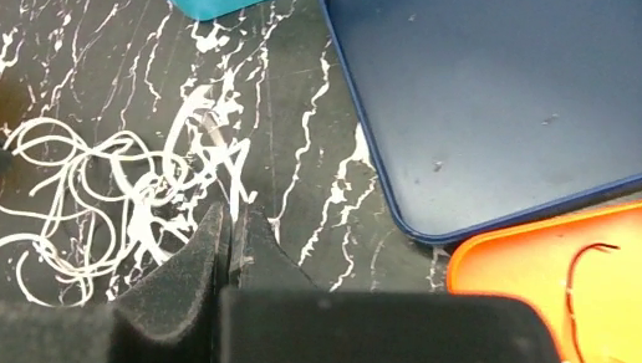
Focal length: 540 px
Find the distance between pixel 241,72 and the camera.
a) 9.7 centimeters
b) 36.2 centimeters
c) 15.0 centimeters
d) 23.3 centimeters
Answer: b
Depth to pixel 241,160, please.
a) 15.2 centimeters
b) 23.1 centimeters
c) 53.3 centimeters
d) 35.1 centimeters
Answer: d
Please give distance of pixel 241,160 from pixel 29,255.
a) 54.4 centimeters
b) 18.1 centimeters
c) 10.4 centimeters
d) 31.4 centimeters
Answer: b
depth of pixel 283,13
a) 166.3 centimeters
b) 36.1 centimeters
c) 60.0 centimeters
d) 99.9 centimeters
Answer: b
